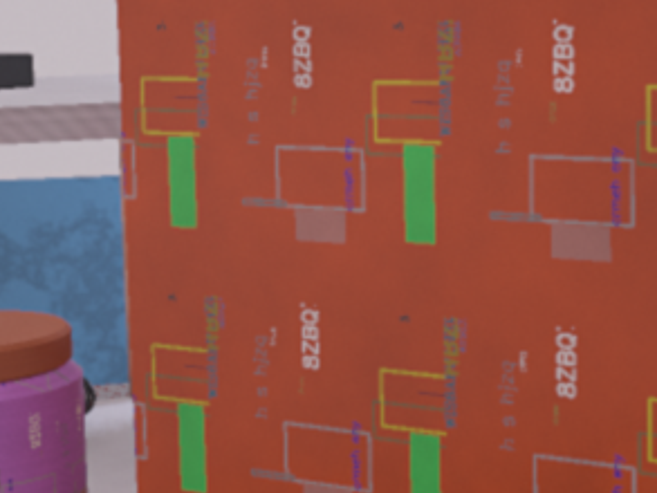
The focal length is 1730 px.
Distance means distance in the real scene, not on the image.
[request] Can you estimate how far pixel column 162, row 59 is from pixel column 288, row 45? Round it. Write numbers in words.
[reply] five centimetres
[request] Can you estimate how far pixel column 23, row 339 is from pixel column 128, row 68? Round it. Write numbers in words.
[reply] twelve centimetres
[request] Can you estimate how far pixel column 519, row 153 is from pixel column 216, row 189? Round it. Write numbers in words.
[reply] twelve centimetres
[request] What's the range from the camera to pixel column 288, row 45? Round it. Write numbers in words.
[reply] fifty-nine centimetres
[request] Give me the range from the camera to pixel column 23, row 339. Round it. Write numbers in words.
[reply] sixty-eight centimetres
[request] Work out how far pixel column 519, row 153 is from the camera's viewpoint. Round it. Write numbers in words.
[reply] fifty-five centimetres
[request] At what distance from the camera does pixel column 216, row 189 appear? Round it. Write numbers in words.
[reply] sixty-one centimetres
